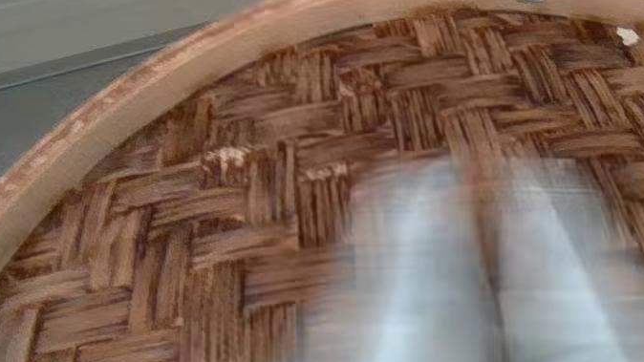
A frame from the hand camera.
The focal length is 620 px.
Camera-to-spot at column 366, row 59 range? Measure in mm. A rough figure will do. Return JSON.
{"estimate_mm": 183}

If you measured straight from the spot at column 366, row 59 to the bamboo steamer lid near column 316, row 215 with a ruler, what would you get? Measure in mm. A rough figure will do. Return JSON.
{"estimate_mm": 57}

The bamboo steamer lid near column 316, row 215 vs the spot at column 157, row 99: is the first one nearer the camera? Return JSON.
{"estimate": true}

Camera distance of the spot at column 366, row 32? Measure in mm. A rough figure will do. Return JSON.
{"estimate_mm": 191}

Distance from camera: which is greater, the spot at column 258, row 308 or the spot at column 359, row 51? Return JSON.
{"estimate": "spot at column 359, row 51"}

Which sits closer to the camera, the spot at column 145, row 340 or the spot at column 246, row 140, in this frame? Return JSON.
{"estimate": "spot at column 145, row 340"}

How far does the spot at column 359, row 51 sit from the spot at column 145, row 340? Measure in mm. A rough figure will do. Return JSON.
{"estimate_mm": 100}

